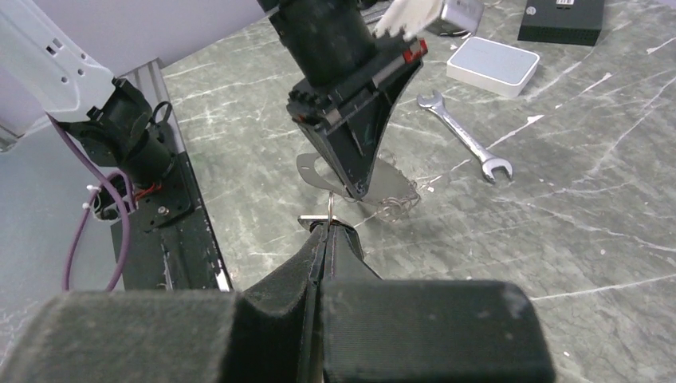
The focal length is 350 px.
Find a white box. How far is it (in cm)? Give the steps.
Position in the image: (491, 65)
Edges: (455, 52), (530, 78)
Size in pixels = √((530 − 455)² + (78 − 52)²) = 79 px
Actual size ≈ 10.6 cm
Depth = focal length × actual size ÷ size in pixels = 350 × 10.6 ÷ 79 = 47.0 cm
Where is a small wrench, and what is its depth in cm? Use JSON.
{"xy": [493, 163], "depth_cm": 40.3}
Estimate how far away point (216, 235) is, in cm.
43.4
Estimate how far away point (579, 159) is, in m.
0.390
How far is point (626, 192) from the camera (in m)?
0.360
